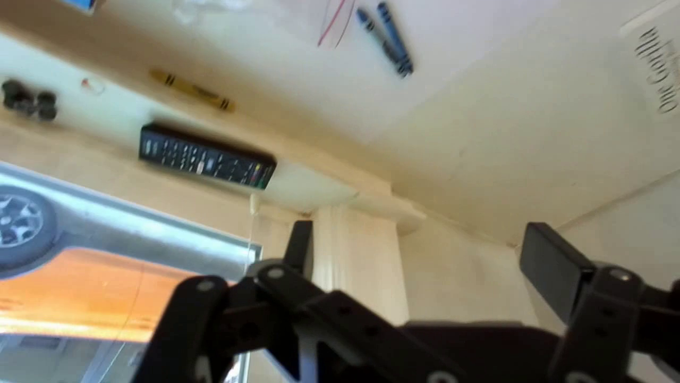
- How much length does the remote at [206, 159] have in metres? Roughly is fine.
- Probably 0.13 m.
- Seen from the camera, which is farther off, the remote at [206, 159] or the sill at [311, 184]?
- Looks like the sill.
